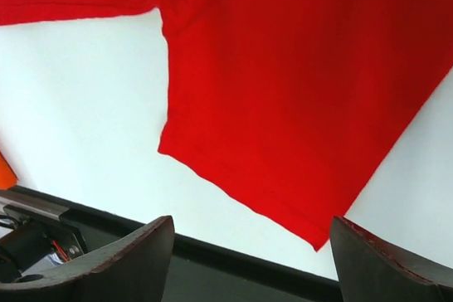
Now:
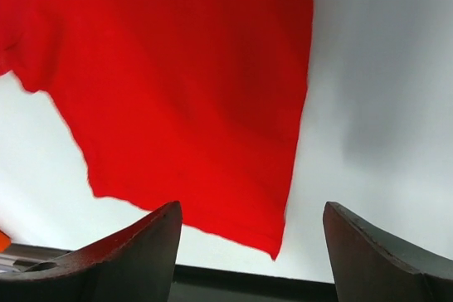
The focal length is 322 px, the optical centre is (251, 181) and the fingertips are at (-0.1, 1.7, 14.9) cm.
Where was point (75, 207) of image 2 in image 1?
[127, 158]
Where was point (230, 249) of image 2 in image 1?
[271, 233]
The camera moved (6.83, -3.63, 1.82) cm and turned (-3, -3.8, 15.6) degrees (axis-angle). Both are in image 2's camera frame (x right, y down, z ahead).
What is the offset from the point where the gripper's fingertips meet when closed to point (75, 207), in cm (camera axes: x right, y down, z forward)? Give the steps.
Same point in image 1: (127, 158)
Lens distortion: small
With the camera's turn undone = (127, 158) rotated by (3, 3.8, -15.6) degrees = (147, 173)
Parallax in x = 147 - 75 = 72 px
Pixels from centre = 147 - 251 = -104 px
Depth = (focal length · move right - pixels from centre · move ahead) / parallax = (322 · 6.83 - (-104) · 1.82) / 72 = (2199.26 - (-189.28)) / 72 = 2388.54 / 72 = 33.2 cm
Right of the camera ≈ -18.3 cm
Down from the camera ≈ 2.7 cm
From the fingertips = (right, down, depth) - fingertips = (-18.3, 2.7, 33.2) - (-0.1, 1.7, 14.9) = (-18.2, 1.0, 18.3) cm
Is that point where the fingertips would close? no
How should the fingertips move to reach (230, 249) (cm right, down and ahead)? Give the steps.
Same point in image 1: (271, 233)
Lens distortion: small
With the camera's turn undone = (271, 233) rotated by (3, 3.8, -15.6) degrees = (303, 206)
Parallax in x = 303 - 230 = 73 px
Pixels from centre = 303 - 251 = 52 px
Depth = (focal length · move right - pixels from centre · move ahead) / parallax = (322 · 6.83 - 52 · 1.82) / 73 = (2199.26 - 94.64) / 73 = 2104.62 / 73 = 28.8 cm
Right of the camera = (x - centre x) · depth / focal length = (230 - 251) · 28.8 / 322 = -1.9 cm
Down from the camera = (y - centre y) · depth / focal length = (249 - 181) · 28.8 / 322 = 6.1 cm
From the fingertips = (right, down, depth) - fingertips = (-1.9, 6.1, 28.8) - (-0.1, 1.7, 14.9) = (-1.8, 4.4, 13.9) cm
Is that point where the fingertips would close? no
